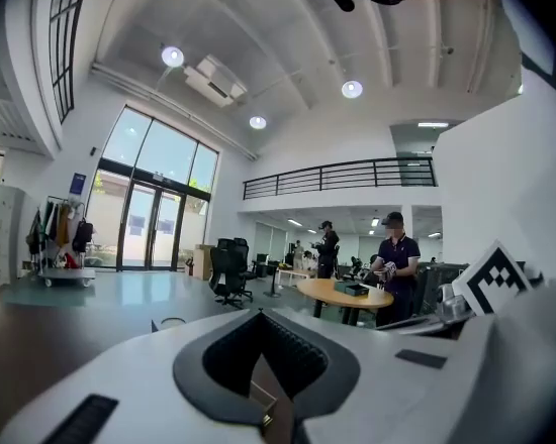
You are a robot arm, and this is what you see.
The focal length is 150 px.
Depth of the spot at <145, 159> from the viewer (m)? Format: JSON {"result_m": 3.26}
Estimate the distance from the camera to the spot at <154, 194>. Report lengths in m. Format: JSON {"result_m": 3.55}
is the spot at <302, 193> more distant from the lens than the spot at <277, 296>
Format: JSON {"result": true}
I want to know how far the spot at <302, 193> is from the spot at <157, 167>. Report lengths in m. Format: JSON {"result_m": 4.53}
Please give distance of the spot at <263, 292> from the spot at <277, 296>. Report lengths in m. Format: JSON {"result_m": 0.40}
